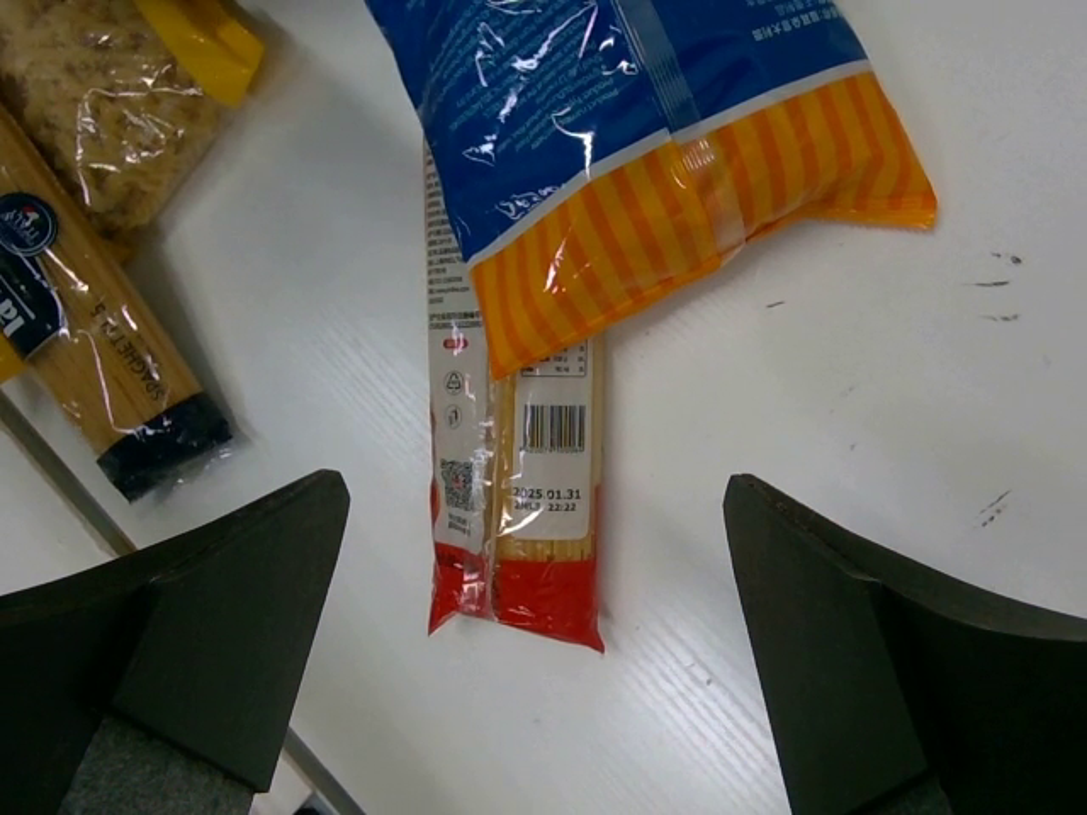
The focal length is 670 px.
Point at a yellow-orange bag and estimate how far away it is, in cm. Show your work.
Position in the image: (617, 140)
Edges: (444, 186), (860, 46)
Apparent size = sqrt((860 - 444)^2 + (186 - 46)^2) = 439 px
Real size ≈ 16.1 cm
Distance from the camera = focal length * real size / apparent size = 670 * 16.1 / 439 = 24.6 cm
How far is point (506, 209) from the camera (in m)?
0.26
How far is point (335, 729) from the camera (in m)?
0.36
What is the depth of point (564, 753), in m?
0.32
